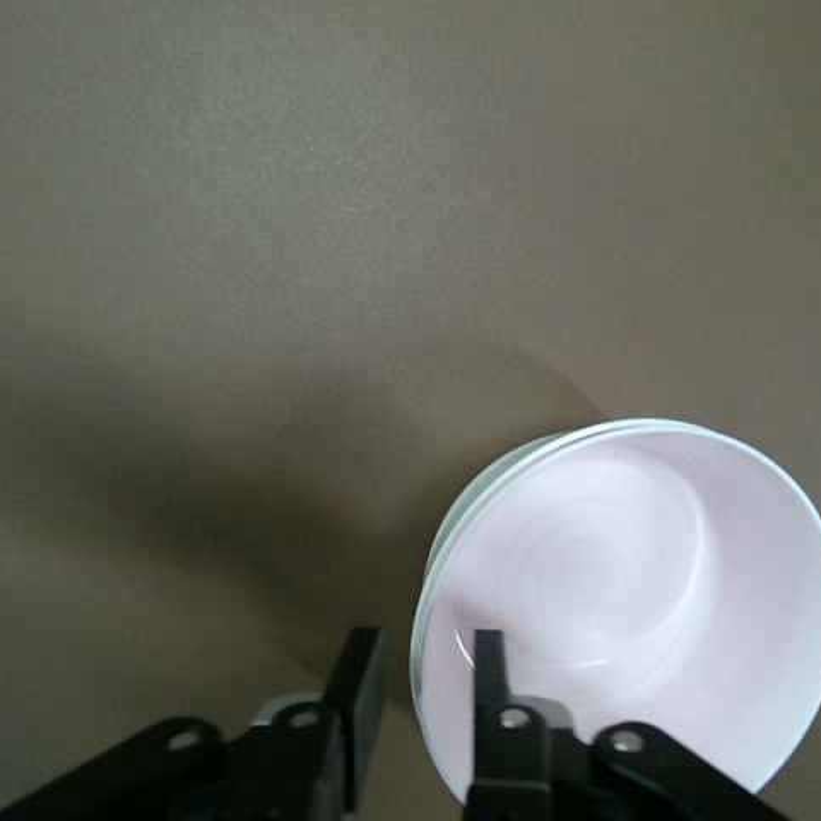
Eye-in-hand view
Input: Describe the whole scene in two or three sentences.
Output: A round, white, open container sits on a plain brownish surface, partly cut off by the right side of the picture. Two black gripper fingers reach in from the bottom edge, one of them overlapping the container. Soft shadows fall across the surface to the left.
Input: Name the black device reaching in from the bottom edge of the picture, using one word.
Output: Gripper
Input: Before approaching the white bowl @ (440, 565), how far must I move horizontally and vertically to be lined up?
Output: Go 0.3 centimetres to the right and 2.7 centimetres up.
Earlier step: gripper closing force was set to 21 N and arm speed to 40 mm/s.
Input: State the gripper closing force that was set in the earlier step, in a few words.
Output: 21 N
